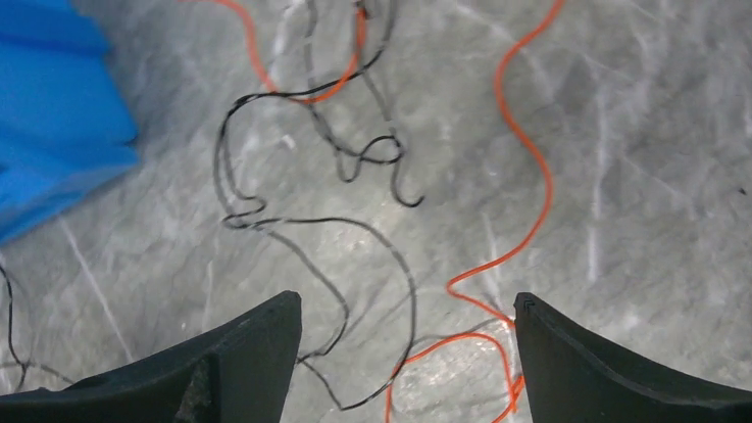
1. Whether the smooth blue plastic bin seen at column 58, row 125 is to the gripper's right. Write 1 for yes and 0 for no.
0
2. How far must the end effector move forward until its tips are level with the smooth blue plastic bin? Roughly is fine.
about 70 mm
